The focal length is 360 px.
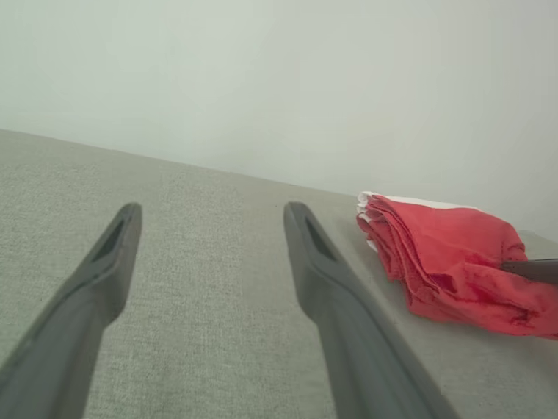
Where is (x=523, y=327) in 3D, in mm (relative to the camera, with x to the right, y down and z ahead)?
(187, 91, 305)

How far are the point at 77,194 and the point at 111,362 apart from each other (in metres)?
0.181

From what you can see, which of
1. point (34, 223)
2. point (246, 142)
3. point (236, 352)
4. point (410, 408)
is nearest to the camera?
point (410, 408)

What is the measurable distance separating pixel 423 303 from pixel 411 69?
1.490 ft

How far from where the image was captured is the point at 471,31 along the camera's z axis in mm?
631

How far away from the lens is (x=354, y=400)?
6.7 cm

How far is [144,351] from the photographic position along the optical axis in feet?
0.665

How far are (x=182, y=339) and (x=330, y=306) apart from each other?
6.61 inches

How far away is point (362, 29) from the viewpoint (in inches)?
23.06

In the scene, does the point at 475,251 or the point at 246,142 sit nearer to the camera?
the point at 475,251

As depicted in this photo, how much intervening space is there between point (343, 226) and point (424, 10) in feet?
1.325

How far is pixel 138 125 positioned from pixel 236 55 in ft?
0.655

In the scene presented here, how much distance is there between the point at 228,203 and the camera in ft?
1.260

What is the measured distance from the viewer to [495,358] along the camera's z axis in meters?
0.316

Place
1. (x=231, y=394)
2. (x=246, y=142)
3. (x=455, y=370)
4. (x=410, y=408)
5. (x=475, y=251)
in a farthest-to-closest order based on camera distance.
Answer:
(x=246, y=142) → (x=475, y=251) → (x=455, y=370) → (x=231, y=394) → (x=410, y=408)

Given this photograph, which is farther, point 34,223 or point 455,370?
point 455,370

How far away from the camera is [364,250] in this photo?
399 millimetres

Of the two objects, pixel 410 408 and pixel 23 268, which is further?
pixel 23 268

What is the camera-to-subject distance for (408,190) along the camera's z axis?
2.458 feet

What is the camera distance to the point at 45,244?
0.782 feet

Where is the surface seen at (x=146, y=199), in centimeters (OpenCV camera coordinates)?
(-13.1, -1.0, 33.5)

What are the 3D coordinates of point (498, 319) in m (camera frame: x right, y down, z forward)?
(0.169, 0.086, 0.307)

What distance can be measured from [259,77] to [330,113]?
0.143m
